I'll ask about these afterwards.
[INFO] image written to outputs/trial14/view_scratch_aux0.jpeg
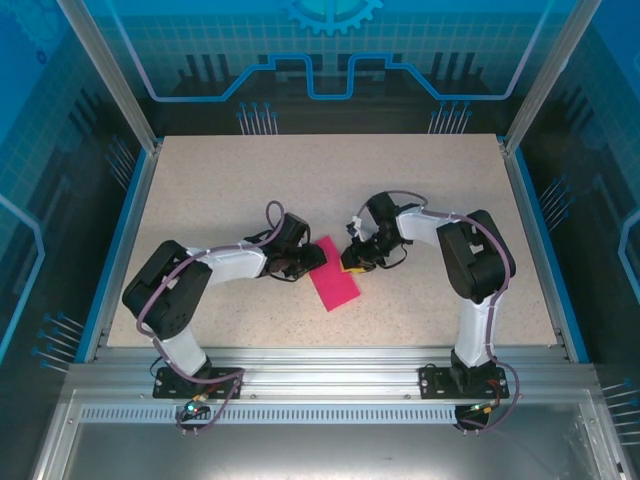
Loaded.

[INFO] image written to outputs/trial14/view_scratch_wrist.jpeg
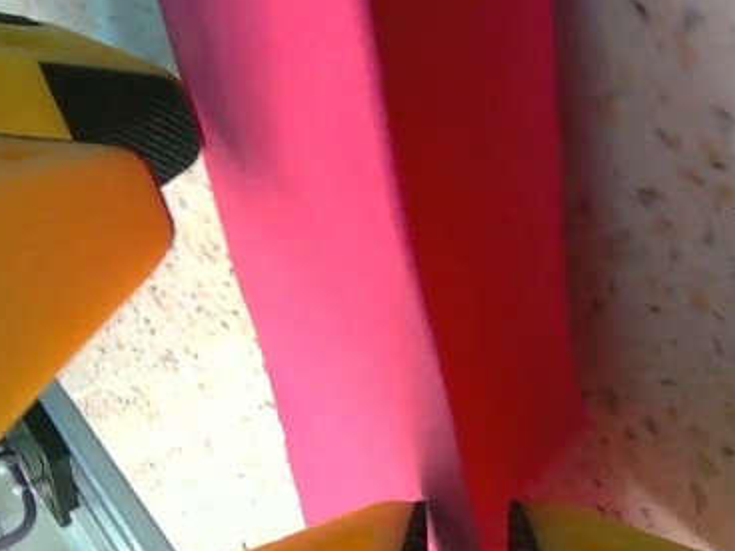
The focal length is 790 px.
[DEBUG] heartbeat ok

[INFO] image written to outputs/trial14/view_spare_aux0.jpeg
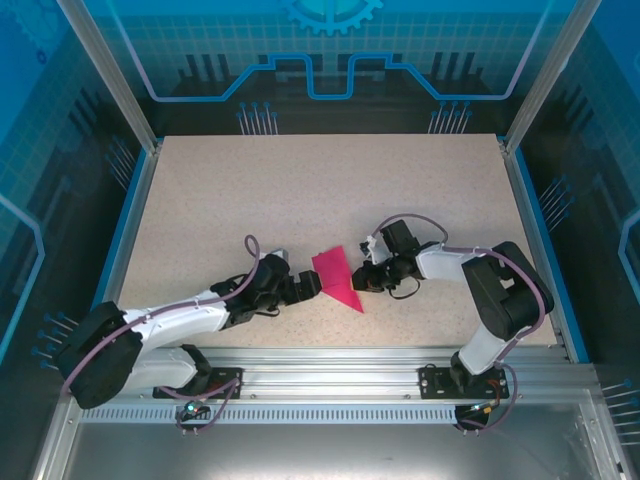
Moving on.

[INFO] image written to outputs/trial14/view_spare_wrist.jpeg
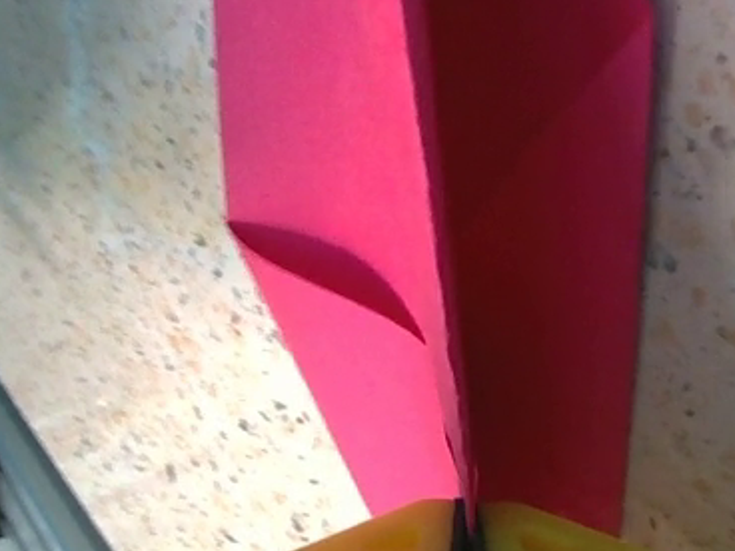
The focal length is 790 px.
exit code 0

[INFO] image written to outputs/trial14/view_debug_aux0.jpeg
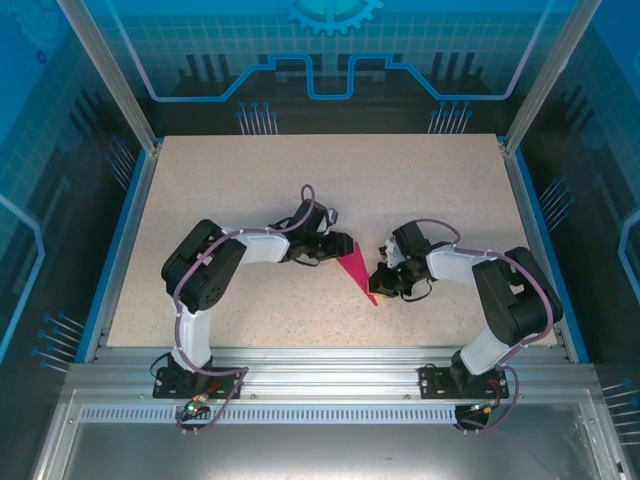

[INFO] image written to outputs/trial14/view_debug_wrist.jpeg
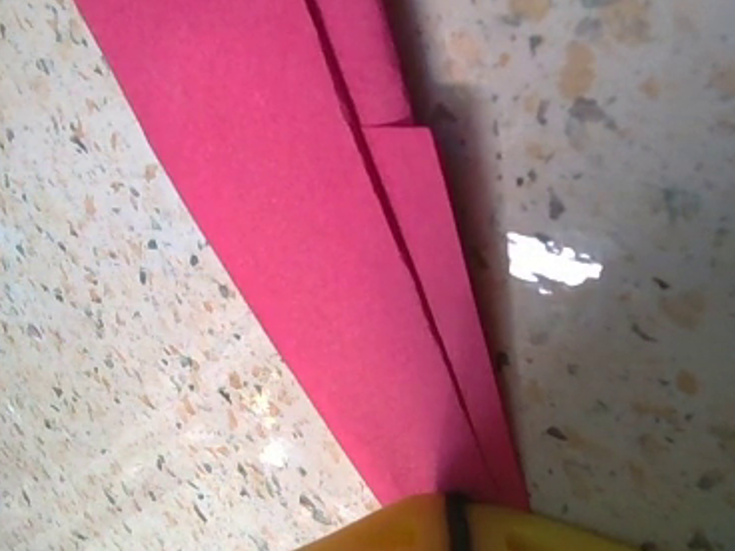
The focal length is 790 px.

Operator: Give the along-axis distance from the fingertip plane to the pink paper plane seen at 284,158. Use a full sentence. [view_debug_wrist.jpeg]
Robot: Along the gripper's pointing direction, the pink paper plane seen at 284,158 lies ahead of the fingertips by 1.3 cm.
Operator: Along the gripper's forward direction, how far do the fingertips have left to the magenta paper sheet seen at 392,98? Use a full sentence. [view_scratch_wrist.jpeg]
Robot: The forward offset of the magenta paper sheet seen at 392,98 from the gripper's fingertips along the gripper's pointing direction is 0.6 cm.
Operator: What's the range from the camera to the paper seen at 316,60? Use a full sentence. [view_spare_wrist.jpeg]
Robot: In camera coordinates, the paper seen at 316,60 has a depth of 11.8 cm.
